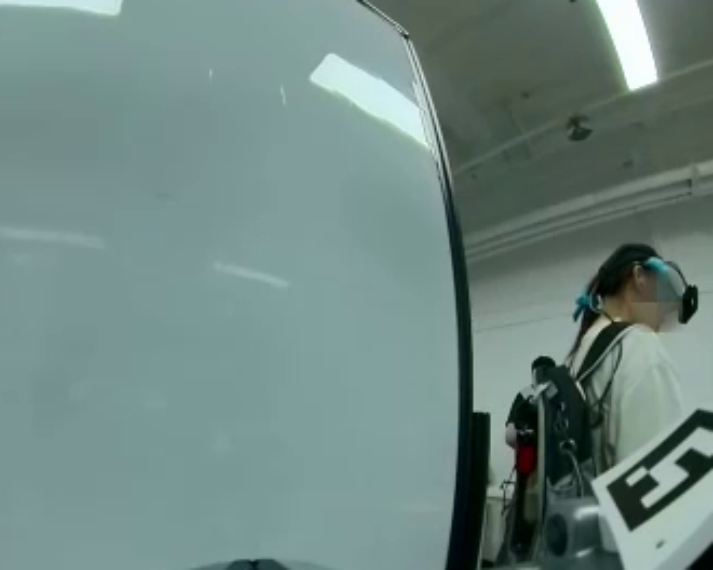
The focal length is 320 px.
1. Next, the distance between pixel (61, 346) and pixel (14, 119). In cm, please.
It comes to 13.9cm.
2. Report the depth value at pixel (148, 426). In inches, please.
4.9in.
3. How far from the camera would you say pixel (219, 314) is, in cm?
Roughly 17.1cm from the viewpoint.
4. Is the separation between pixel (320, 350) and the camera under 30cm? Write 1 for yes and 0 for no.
1
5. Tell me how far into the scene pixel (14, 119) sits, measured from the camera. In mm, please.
It's about 120mm away.
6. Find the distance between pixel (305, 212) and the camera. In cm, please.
Close to 23.6cm.
